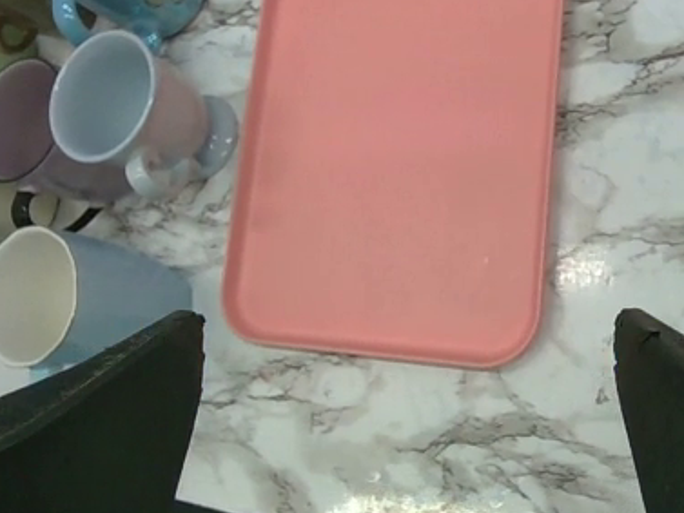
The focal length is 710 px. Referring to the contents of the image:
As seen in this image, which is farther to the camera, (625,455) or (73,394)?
(625,455)

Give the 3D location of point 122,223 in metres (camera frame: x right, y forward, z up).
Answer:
(-0.165, 0.567, 0.025)

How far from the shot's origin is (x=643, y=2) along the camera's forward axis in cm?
39.6

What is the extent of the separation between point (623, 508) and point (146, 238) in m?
0.378

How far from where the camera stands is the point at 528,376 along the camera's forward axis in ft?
1.305

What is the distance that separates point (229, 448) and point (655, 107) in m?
0.345

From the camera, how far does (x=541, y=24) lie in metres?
0.422

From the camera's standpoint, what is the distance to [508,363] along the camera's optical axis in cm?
40.4

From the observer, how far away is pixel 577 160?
0.402 meters

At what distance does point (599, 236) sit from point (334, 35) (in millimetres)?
233

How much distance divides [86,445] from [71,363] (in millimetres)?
362

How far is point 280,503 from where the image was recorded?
464 millimetres

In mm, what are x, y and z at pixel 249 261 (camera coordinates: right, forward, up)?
(-62, 501, -3)

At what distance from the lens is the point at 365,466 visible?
1.439ft

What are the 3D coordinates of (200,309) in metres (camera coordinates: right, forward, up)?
(-0.098, 0.519, -0.037)

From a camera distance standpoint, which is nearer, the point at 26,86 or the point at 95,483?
the point at 95,483

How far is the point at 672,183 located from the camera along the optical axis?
0.374 m

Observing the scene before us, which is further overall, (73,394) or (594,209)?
(594,209)

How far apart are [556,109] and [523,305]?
0.116 m

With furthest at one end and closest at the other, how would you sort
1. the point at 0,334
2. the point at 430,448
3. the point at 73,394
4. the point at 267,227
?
1. the point at 267,227
2. the point at 0,334
3. the point at 430,448
4. the point at 73,394

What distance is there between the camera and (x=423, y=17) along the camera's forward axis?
0.464 meters

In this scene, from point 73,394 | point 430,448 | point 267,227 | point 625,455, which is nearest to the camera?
point 73,394

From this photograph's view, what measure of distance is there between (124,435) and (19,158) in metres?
0.467
